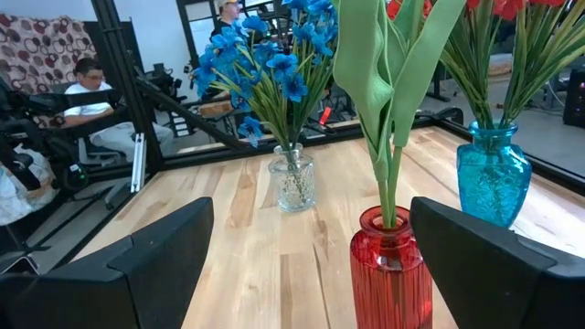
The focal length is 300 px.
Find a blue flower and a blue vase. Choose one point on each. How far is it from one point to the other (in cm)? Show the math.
Blue flower: pixel (295, 90), depth ≈ 34.6 cm
Blue vase: pixel (494, 169), depth ≈ 31.8 cm
Offset across the image ≈ 23.3 cm
Depth offset = 34.6 − 31.8 = 2.8 cm
Total distance = √(offset across the image² + depth offset²) = √(23.3² + 2.8²) = 23.5 cm
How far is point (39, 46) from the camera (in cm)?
309.5
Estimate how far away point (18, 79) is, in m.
2.973
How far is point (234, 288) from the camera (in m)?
0.340
